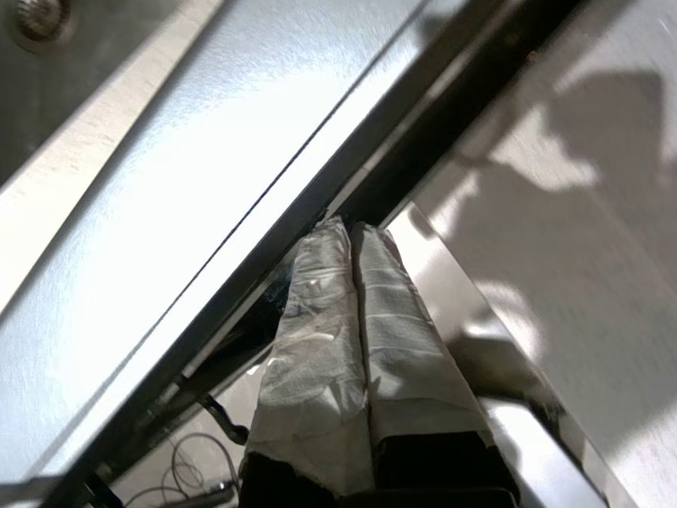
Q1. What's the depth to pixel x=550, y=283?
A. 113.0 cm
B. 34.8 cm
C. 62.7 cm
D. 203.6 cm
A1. B

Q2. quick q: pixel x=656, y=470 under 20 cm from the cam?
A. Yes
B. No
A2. B

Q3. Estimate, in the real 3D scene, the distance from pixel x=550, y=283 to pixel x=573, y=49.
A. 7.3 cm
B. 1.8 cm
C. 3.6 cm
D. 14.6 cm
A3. D

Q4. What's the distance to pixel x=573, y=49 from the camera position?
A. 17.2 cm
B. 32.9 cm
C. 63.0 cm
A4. B

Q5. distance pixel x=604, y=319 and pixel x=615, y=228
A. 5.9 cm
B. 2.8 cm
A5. A

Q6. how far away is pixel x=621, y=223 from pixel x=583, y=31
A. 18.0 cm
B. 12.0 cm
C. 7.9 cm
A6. B

